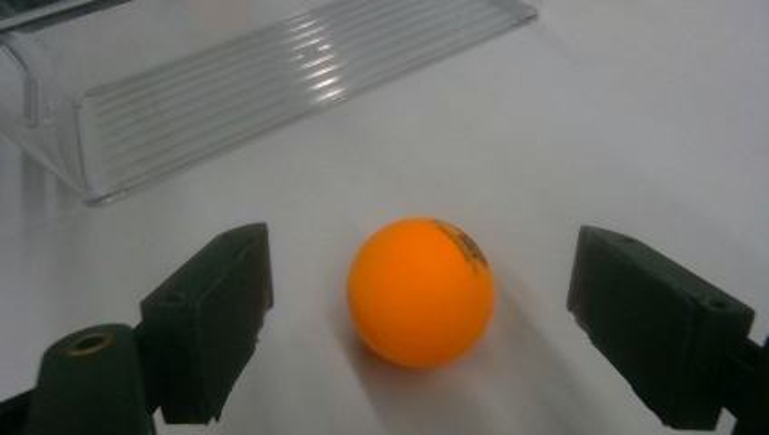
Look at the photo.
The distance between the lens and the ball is 94 millimetres.
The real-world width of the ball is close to 38 millimetres.
